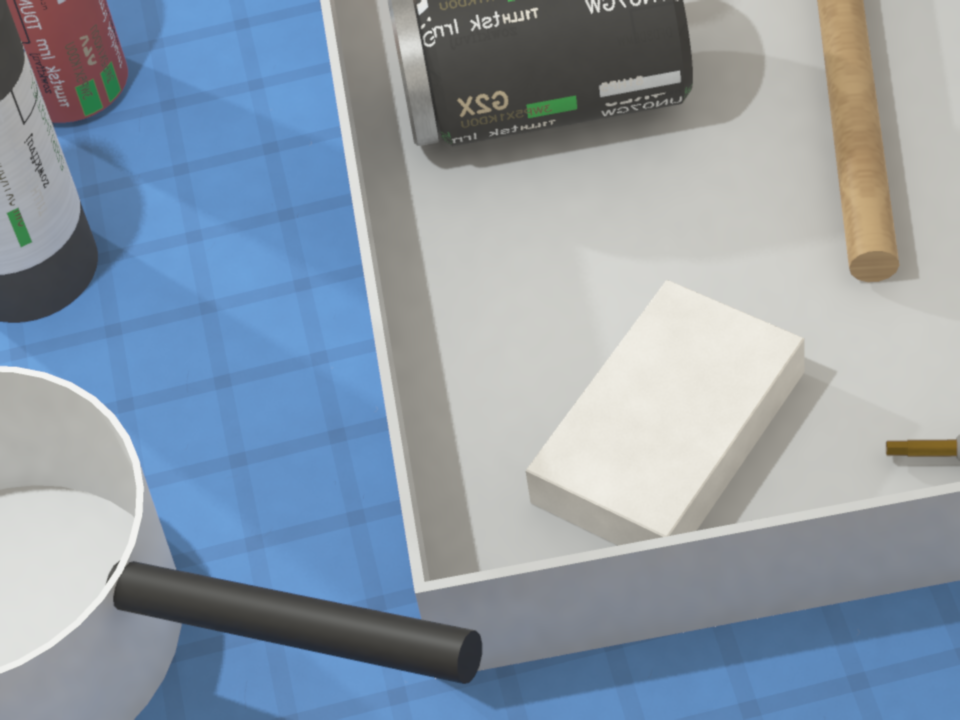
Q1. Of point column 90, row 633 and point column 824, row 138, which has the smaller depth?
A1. point column 90, row 633

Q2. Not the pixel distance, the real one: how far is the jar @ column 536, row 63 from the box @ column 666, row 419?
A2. around 8.3 inches

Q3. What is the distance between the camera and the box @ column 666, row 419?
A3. around 42.6 inches

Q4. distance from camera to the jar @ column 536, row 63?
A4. around 46.4 inches

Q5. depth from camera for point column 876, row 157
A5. around 46.2 inches

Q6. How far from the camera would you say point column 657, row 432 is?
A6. around 42.5 inches

